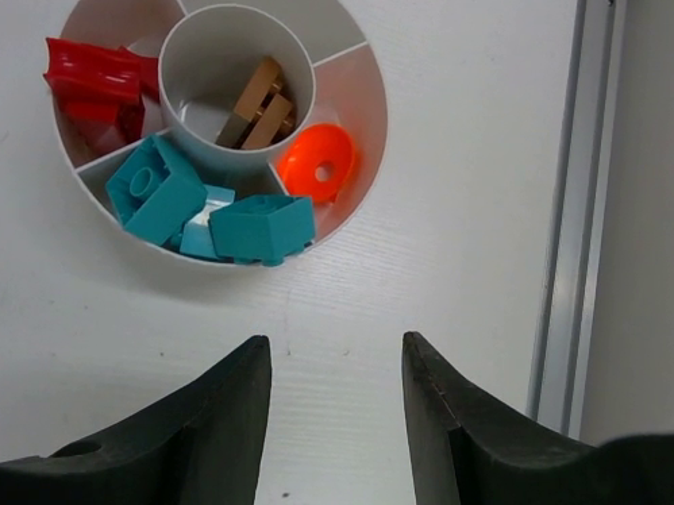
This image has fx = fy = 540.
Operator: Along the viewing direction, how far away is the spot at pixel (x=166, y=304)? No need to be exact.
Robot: About 31 cm
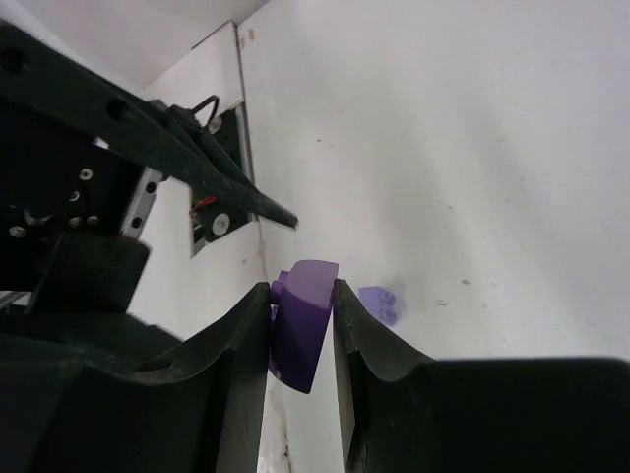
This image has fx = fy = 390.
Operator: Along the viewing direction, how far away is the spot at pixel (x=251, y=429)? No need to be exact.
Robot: About 10 cm
